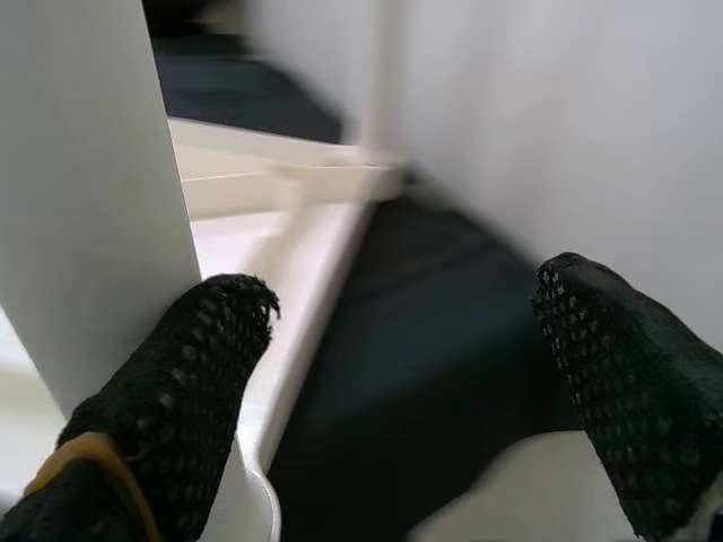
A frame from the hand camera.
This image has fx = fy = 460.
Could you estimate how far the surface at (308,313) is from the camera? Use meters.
0.263 meters.
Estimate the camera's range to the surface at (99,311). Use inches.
2.8 inches.
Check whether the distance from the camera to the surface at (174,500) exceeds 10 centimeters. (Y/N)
N.
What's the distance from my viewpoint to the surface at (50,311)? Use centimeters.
6.8 centimeters.
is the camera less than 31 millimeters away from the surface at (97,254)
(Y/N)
N.
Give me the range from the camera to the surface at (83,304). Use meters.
0.070 meters.
